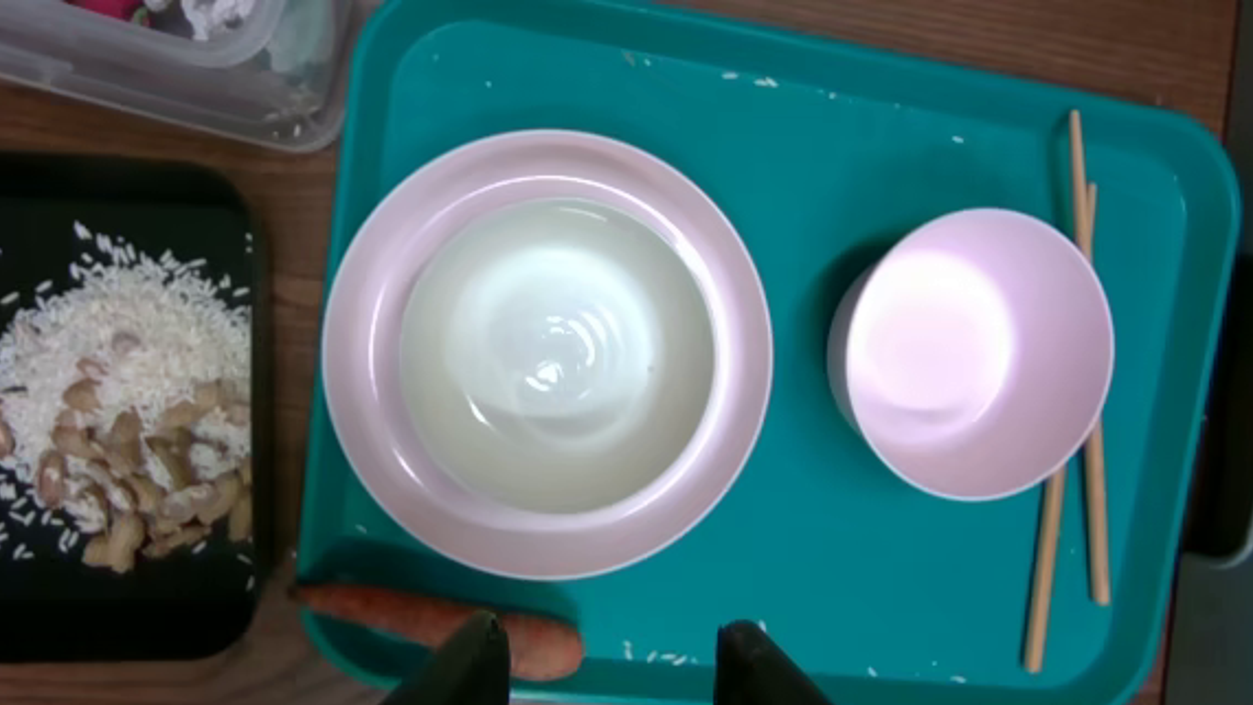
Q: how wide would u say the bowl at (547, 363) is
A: ~18.3 cm
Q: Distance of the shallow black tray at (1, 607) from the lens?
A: ~29.5 cm
